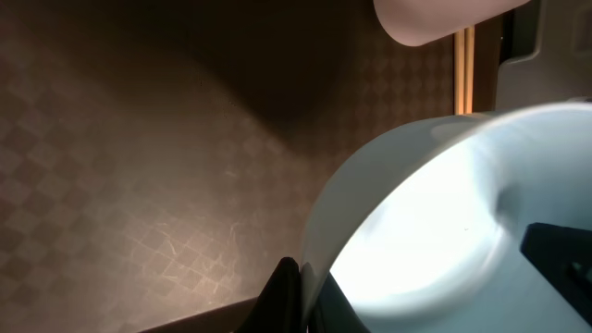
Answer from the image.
Operator: Which of point (x=139, y=14) and the bowl wall located at (x=444, y=213) is the camera farther from?
(A) point (x=139, y=14) (B) the bowl wall located at (x=444, y=213)
Robot: (A)
Operator: i need the depth for point (x=240, y=21)
(A) 4.4 cm (B) 2.1 cm (C) 9.0 cm (D) 18.7 cm
Robot: (D)
Operator: which one is more distant point (x=469, y=148) or point (x=177, y=63)
(A) point (x=469, y=148) (B) point (x=177, y=63)
Robot: (B)
